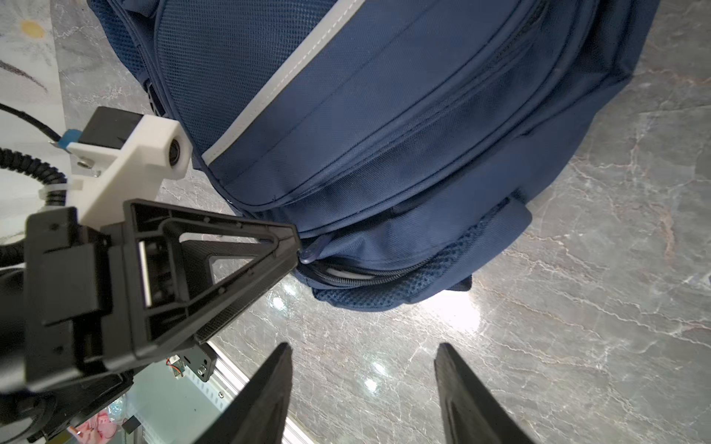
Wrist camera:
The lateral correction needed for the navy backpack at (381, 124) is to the right.
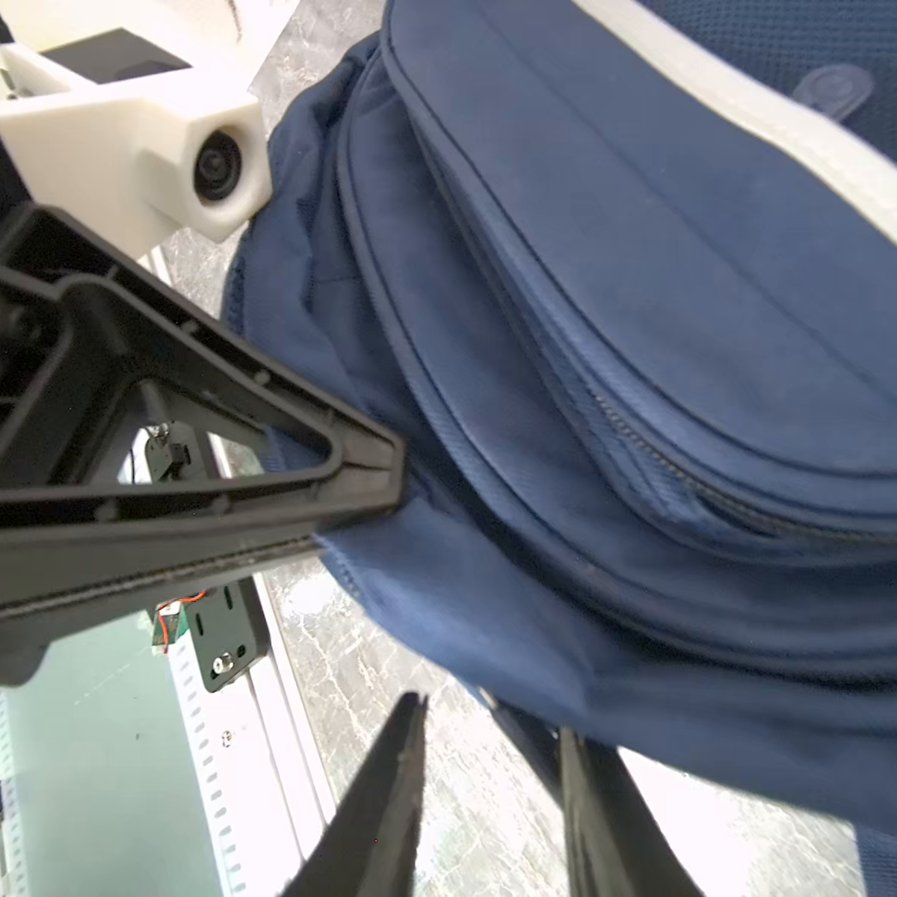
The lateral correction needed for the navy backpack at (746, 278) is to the right.
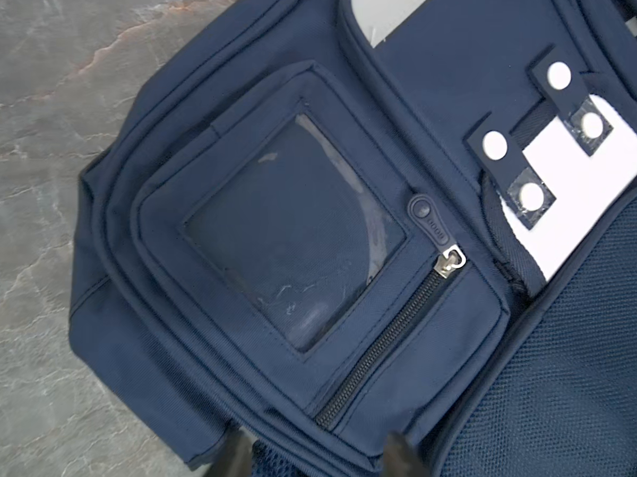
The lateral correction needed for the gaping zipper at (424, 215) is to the right.
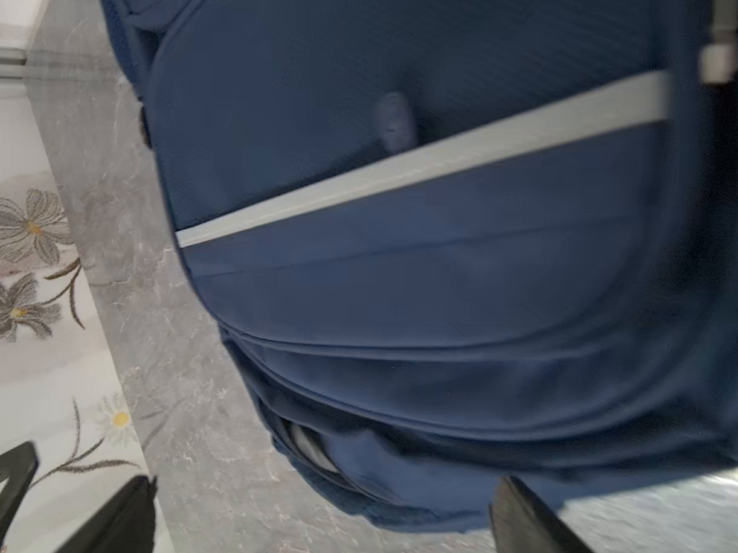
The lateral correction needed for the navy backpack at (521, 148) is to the right.
